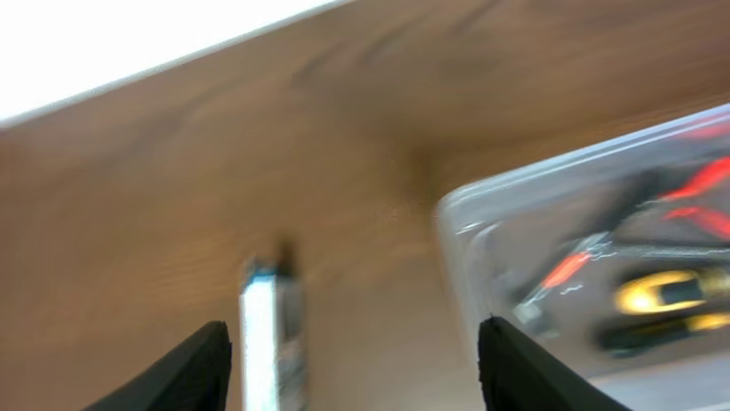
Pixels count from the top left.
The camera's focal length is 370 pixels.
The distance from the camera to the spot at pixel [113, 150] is 51.3 centimetres.
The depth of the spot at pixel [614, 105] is 36.9 centimetres.
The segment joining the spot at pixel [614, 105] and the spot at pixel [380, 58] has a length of 25.7 centimetres.
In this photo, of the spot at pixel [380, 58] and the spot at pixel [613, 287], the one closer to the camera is the spot at pixel [613, 287].
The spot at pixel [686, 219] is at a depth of 32.7 centimetres.
